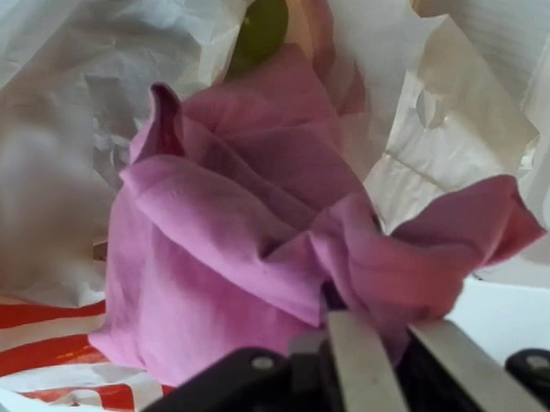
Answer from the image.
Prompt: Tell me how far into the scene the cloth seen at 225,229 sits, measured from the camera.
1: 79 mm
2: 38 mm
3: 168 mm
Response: 3: 168 mm

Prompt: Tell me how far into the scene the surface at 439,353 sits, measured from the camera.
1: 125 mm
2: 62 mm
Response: 1: 125 mm

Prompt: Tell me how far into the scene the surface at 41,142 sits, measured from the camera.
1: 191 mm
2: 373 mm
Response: 2: 373 mm

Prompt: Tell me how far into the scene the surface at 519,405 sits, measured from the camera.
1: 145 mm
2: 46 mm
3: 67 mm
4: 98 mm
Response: 4: 98 mm

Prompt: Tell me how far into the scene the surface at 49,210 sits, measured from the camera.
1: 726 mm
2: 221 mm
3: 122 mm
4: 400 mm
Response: 4: 400 mm

